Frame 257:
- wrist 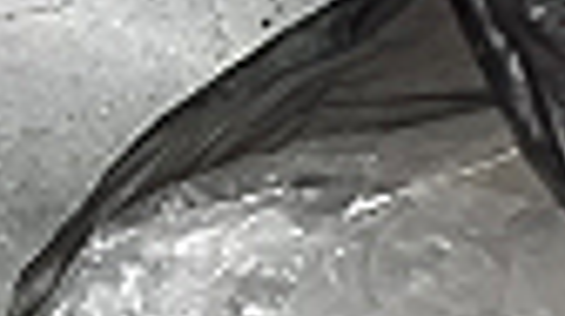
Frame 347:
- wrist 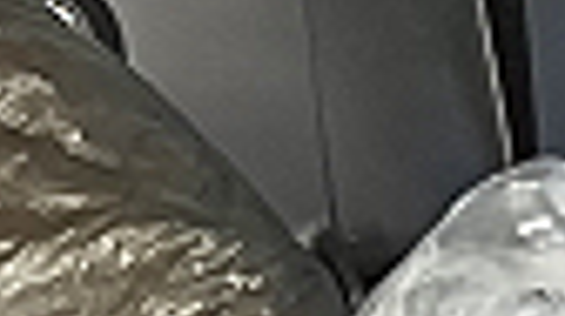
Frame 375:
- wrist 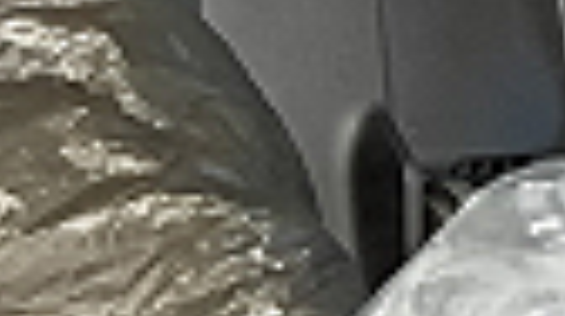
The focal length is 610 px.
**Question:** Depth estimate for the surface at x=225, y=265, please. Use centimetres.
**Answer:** I'd estimate 13.0 cm.

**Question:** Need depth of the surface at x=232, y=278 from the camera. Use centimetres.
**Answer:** Looks like 12.9 cm.

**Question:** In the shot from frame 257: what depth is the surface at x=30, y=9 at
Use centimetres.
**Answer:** Around 23.5 cm.

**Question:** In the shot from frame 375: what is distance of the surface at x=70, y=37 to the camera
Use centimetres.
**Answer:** It's about 14.7 cm away.

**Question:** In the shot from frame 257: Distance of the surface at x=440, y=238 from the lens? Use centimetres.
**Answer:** About 14.4 cm.

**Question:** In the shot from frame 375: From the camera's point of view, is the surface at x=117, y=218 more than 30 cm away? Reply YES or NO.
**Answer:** NO

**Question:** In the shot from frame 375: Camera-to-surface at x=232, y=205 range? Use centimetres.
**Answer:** Maybe 13.6 cm.

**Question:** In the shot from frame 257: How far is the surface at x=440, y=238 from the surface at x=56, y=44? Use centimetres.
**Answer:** Estimated: 16.2 cm.

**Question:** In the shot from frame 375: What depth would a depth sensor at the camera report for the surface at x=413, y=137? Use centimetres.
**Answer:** That's 46.6 cm.

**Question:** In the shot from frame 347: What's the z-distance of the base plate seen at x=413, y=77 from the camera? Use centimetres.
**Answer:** The depth is 50.4 cm.

